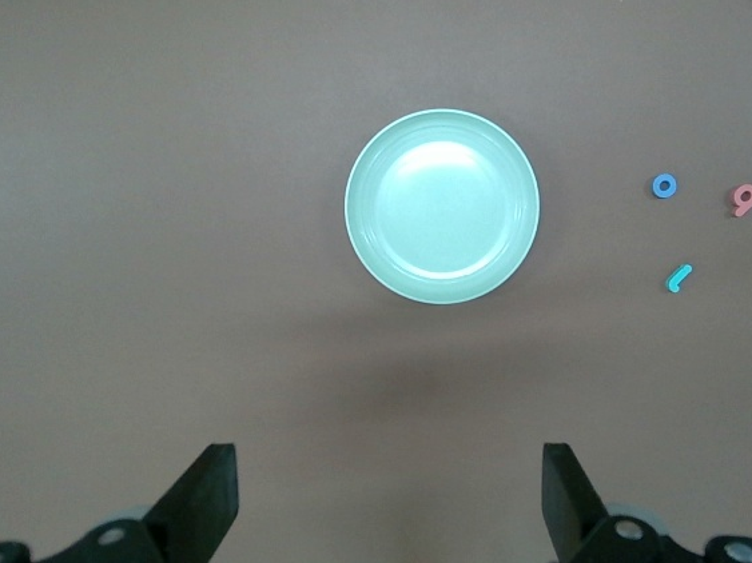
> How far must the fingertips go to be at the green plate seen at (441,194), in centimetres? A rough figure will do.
40 cm
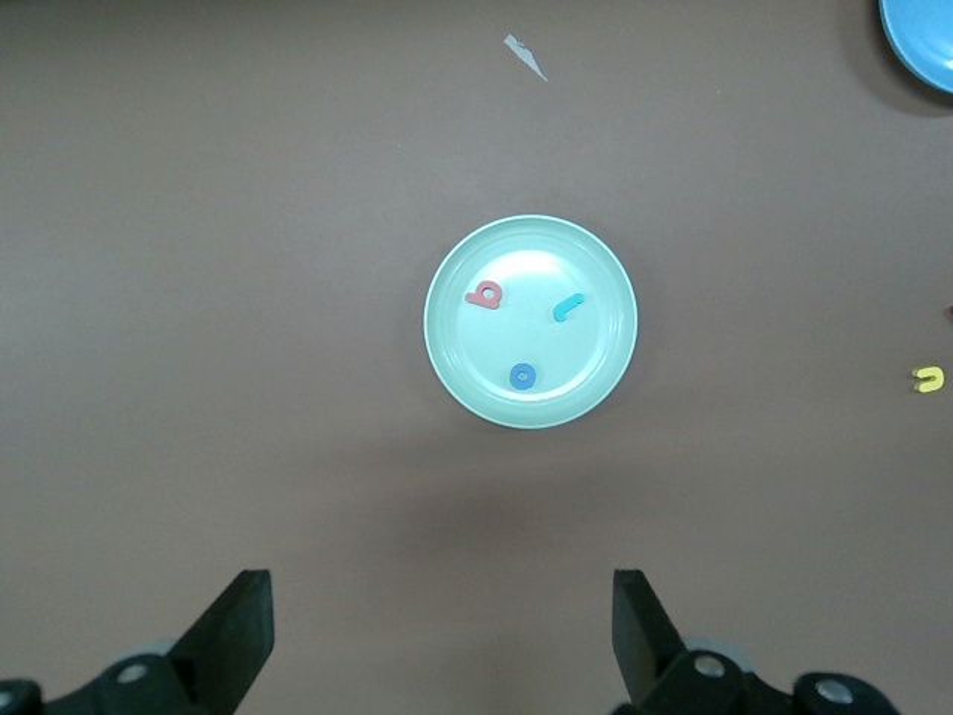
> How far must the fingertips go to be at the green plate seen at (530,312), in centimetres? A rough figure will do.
41 cm
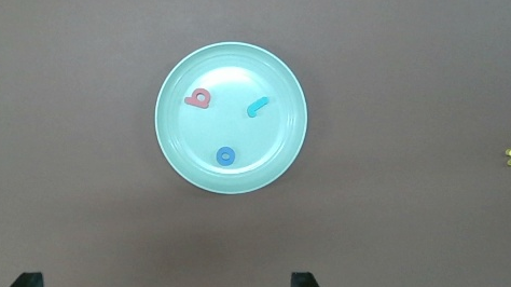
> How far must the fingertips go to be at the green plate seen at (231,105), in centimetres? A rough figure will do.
41 cm
